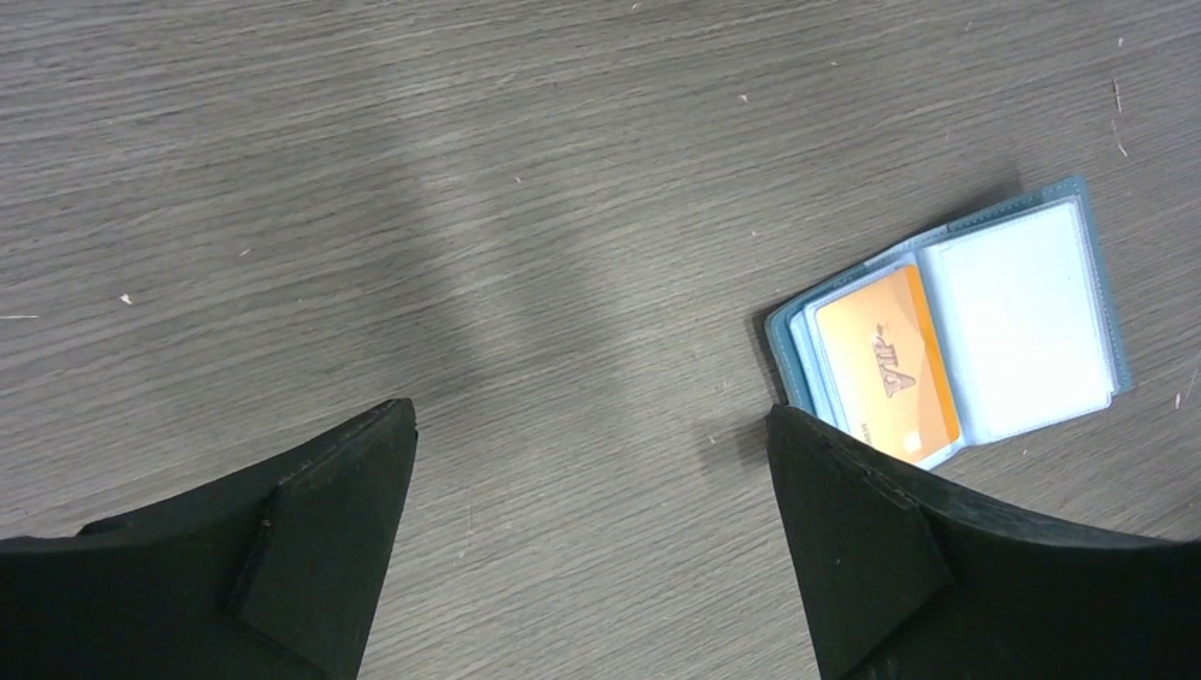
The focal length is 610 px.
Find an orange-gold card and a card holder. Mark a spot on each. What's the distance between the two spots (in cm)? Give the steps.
Orange-gold card: at (873, 325), depth ≈ 25.7 cm
Card holder: at (1023, 339), depth ≈ 26.2 cm
Offset in the image plane ≈ 6.8 cm
Depth offset = 26.2 - 25.7 = 0.5 cm
Straight-line distance = sqrt(offset in the image plane^2 + depth offset^2) = sqrt(6.8^2 + 0.5^2) = 6.8 cm
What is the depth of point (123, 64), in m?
0.181
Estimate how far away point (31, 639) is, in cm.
5.3
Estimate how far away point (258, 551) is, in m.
0.081
